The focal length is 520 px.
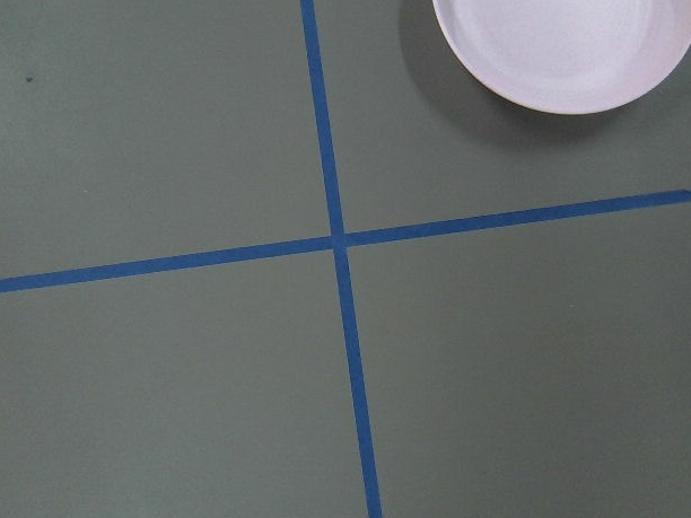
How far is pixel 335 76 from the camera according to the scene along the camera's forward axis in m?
0.401

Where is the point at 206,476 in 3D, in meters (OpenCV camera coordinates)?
(-0.104, 0.162, 0.390)

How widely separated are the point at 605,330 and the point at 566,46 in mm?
217

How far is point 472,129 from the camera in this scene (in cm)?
40.1

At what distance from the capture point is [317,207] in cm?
39.8

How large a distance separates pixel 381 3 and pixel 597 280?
0.882 ft

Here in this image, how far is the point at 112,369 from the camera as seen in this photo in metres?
0.392

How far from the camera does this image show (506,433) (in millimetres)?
393

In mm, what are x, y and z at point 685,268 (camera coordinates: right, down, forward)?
(258, 7, 398)

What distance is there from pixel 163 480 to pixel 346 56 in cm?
34.8

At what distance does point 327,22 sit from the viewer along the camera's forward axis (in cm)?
40.3

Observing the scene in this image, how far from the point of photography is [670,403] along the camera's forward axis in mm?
395

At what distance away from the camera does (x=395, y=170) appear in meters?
0.399

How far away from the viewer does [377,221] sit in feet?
1.305

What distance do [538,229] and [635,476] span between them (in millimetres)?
199

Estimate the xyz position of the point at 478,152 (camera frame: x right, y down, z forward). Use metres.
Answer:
(0.101, -0.081, 0.400)

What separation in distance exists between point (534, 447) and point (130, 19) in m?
0.448

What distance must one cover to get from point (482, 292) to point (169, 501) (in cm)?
28.1
